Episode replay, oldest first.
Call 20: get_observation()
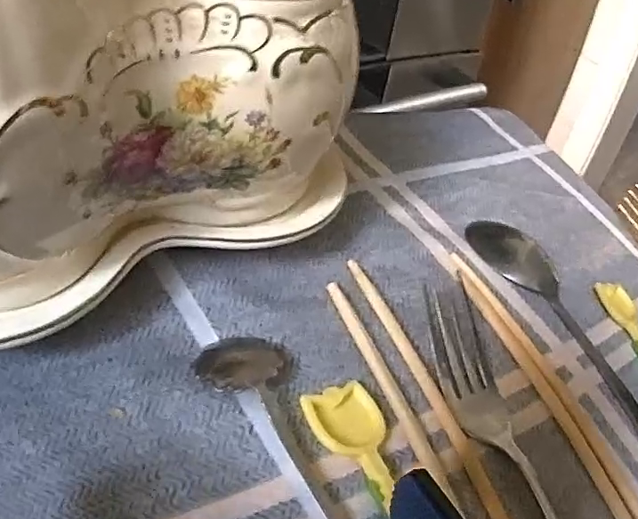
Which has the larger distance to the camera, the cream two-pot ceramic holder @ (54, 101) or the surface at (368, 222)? The surface at (368, 222), I'd say.
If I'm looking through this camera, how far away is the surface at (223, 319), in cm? Its depth is about 18.7 centimeters.
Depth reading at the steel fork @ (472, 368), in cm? It's roughly 19.6 centimeters from the lens.
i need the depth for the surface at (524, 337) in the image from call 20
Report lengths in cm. The camera is 21.1 centimeters from the surface at (524, 337) in the image from call 20.
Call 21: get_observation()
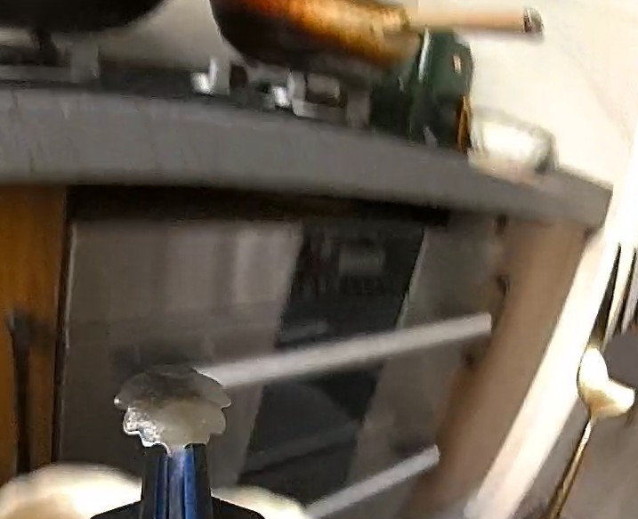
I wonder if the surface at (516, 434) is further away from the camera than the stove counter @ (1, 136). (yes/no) yes
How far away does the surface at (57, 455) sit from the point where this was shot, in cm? Maybe 36.8 centimeters.
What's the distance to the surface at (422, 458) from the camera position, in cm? Depth: 73.3 centimeters.
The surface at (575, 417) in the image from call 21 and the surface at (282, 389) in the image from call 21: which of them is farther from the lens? Farther: the surface at (575, 417) in the image from call 21
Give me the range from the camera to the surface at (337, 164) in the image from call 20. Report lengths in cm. It's roughly 22.6 centimeters from the lens.
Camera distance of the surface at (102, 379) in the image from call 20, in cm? Depth: 15.8 centimeters.
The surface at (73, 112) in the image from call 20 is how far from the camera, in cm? I'd say 11.0 centimeters.
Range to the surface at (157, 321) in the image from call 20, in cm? Roughly 17.9 centimeters from the viewpoint.
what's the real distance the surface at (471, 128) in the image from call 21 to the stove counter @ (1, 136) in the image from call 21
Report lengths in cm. Around 96.3 centimeters, point to point.
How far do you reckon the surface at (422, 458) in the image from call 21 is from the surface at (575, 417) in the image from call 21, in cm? They're about 60.1 centimeters apart.
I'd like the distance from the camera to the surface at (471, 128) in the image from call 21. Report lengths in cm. I'd say 105.8 centimeters.
